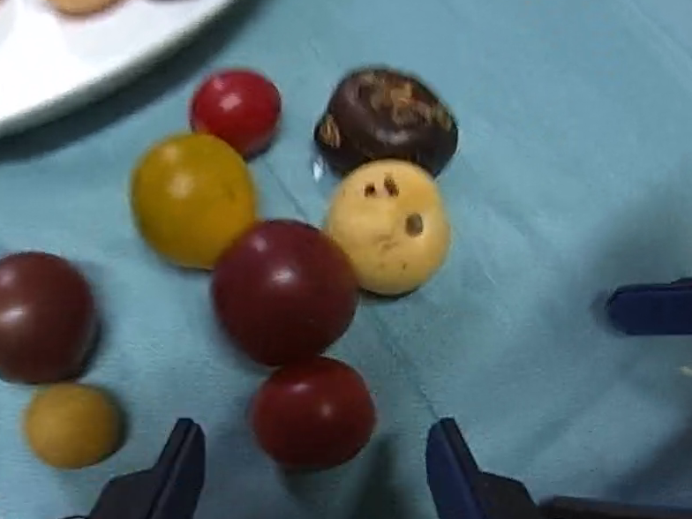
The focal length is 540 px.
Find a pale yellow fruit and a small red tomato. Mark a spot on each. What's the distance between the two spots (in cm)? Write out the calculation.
Pale yellow fruit: pixel (387, 229), depth ≈ 14.7 cm
Small red tomato: pixel (311, 410), depth ≈ 13.5 cm
Gap in the image plane ≈ 5.2 cm
Depth gap = 14.7 - 13.5 = 1.2 cm
Distance = sqrt(gap in the image plane^2 + depth gap^2) = sqrt(5.2^2 + 1.2^2) = 5.3 cm
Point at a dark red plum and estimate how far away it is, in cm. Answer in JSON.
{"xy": [284, 293], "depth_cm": 13.3}
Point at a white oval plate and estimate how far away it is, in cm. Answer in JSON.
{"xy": [172, 30], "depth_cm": 16.0}
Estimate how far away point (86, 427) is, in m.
0.134
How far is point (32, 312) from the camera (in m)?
0.129
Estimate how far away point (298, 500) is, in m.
0.148
